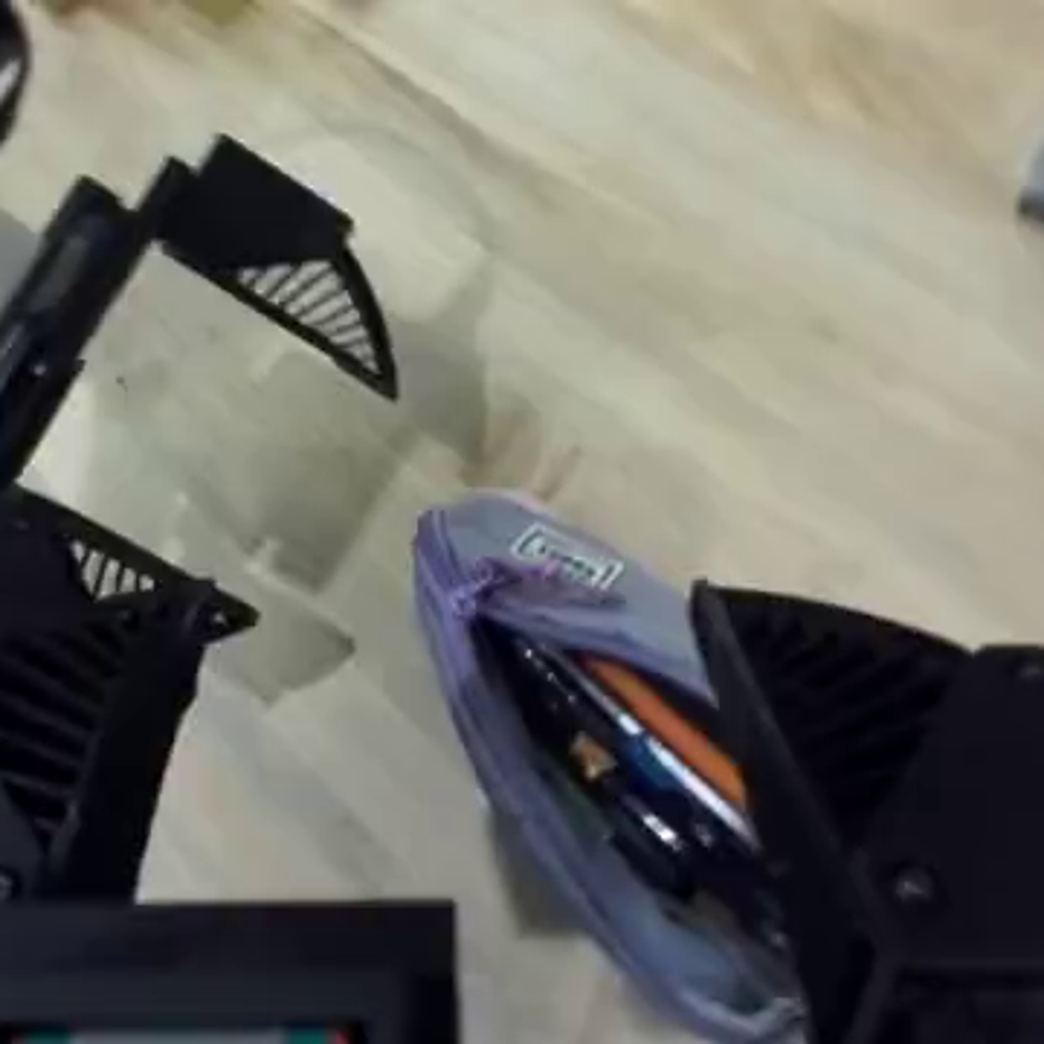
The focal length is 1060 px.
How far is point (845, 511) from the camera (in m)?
0.423
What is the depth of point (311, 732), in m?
0.465
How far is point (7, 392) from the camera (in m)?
0.333
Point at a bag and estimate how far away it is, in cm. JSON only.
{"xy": [517, 578], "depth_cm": 36.5}
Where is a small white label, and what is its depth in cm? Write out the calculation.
Location: (587, 566)
Opposite edges: (520, 537), (613, 579)
Apparent span = sqrt((613 - 520)^2 + (579 - 537)^2) = 102 px
Real span ≈ 3.8 cm
Depth = focal length * real span / apparent span = 1060 * 3.8 / 102 = 39.5 cm
